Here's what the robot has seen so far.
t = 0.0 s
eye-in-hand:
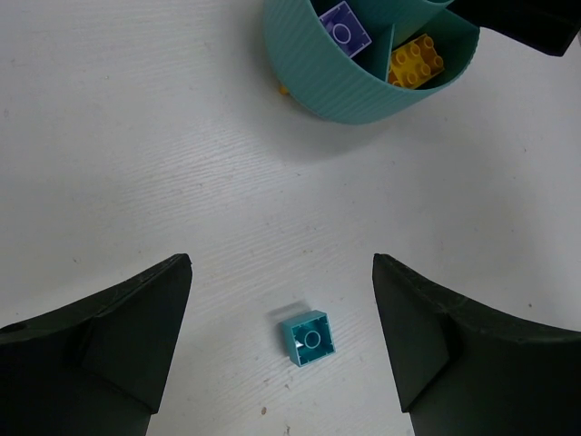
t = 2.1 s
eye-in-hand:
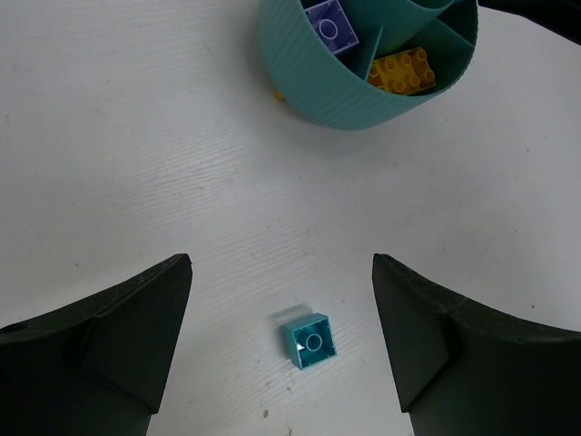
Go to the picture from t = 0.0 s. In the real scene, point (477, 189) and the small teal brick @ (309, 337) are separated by 24.6 centimetres, point to point.
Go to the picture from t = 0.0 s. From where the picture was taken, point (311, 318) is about 27.1 centimetres away.
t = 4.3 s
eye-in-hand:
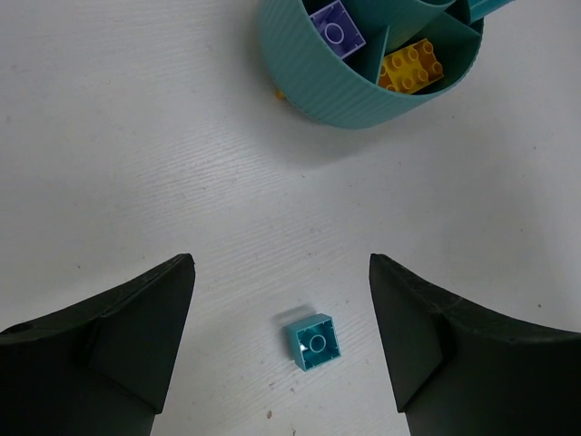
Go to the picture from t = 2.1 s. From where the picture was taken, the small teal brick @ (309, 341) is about 27.6 centimetres away.
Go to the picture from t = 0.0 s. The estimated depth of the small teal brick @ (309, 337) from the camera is 27.9 centimetres.
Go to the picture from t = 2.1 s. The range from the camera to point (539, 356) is 4.8 centimetres.
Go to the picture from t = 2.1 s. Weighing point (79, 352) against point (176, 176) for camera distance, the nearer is point (79, 352).
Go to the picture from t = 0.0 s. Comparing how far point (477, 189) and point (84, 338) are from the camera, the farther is point (477, 189).
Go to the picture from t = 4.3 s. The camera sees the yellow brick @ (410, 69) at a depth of 25.2 centimetres.
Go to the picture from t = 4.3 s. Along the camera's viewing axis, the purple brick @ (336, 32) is 22.3 centimetres out.
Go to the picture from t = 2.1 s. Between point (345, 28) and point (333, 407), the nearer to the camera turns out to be point (345, 28).
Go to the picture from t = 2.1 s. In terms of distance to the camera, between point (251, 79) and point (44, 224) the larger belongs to point (251, 79).
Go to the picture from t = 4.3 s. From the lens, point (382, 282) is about 12.7 centimetres away.
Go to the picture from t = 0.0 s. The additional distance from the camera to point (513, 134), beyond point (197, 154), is 14.3 centimetres.
